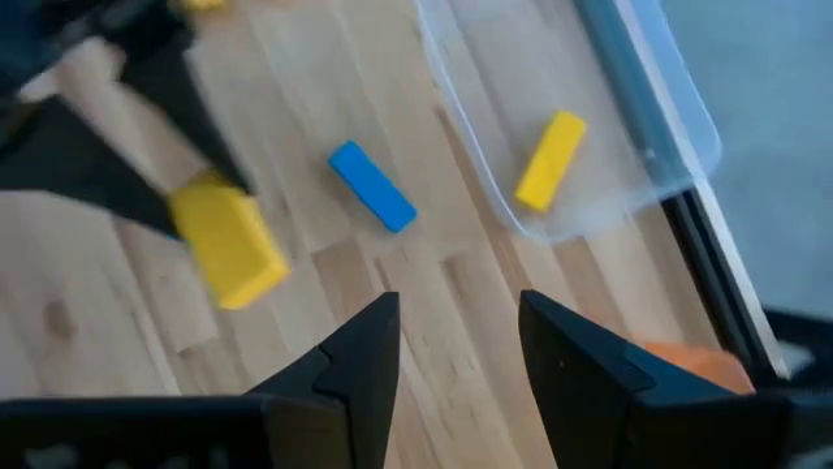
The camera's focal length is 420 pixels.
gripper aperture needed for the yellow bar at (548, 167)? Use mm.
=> approximately 27 millimetres
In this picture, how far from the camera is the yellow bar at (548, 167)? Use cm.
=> approximately 31.8 centimetres
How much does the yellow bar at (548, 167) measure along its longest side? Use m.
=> approximately 0.077 metres
